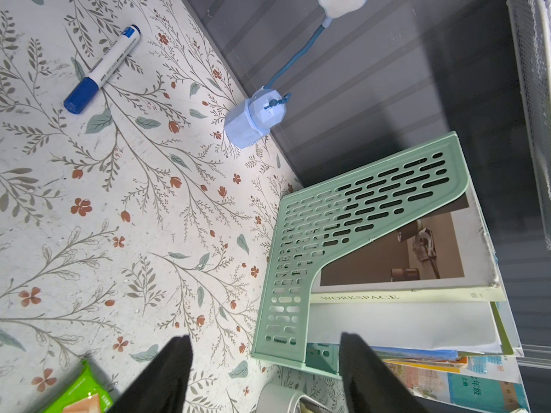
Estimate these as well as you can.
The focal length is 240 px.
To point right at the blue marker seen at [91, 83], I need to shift 17.7 cm left and 8.9 cm up.
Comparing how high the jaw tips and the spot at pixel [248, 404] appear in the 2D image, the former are higher.
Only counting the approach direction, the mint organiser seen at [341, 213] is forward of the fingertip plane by 24.4 cm.
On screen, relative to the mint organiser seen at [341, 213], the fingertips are lower.
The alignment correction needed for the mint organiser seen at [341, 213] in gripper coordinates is 11.5 cm right and 6.8 cm down.
